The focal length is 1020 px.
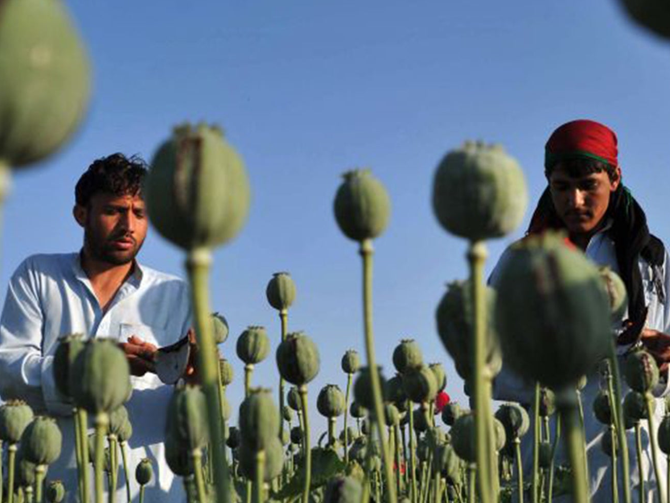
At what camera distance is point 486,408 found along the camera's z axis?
1.39 m

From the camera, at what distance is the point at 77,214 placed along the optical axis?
17.8 feet

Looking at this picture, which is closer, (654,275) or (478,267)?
(478,267)

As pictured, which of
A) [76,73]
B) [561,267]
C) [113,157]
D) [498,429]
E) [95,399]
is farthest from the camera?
[113,157]

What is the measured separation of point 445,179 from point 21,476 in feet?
6.86

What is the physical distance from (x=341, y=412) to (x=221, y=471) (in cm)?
347

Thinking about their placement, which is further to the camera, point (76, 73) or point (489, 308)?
point (489, 308)

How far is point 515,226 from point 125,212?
3771mm

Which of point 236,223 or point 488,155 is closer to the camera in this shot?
point 236,223

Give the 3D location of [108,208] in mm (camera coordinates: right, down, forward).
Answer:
(-1105, -212, 5025)

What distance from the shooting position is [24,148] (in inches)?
35.0

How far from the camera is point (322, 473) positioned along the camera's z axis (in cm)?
460

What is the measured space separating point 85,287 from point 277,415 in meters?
3.34

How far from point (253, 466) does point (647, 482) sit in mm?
3109

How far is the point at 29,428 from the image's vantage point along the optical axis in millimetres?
2656

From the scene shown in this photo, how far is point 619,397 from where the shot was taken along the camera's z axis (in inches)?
87.6

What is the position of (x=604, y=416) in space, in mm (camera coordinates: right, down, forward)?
(874, 536, 3293)

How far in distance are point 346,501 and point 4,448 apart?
9.90ft

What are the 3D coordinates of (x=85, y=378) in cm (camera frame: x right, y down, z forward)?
(-43, 22, 179)

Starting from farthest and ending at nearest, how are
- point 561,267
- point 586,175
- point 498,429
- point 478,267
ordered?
1. point 586,175
2. point 498,429
3. point 478,267
4. point 561,267

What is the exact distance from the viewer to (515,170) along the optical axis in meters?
1.53

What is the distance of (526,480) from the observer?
574 cm

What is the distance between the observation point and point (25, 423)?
9.75ft
